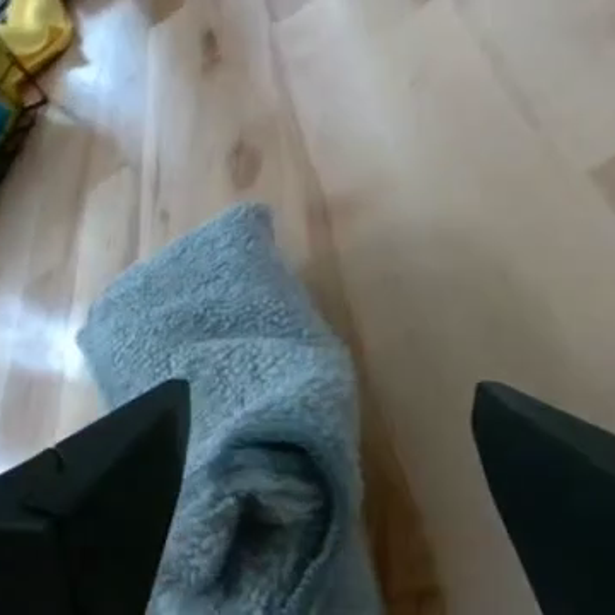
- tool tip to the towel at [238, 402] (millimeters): 46
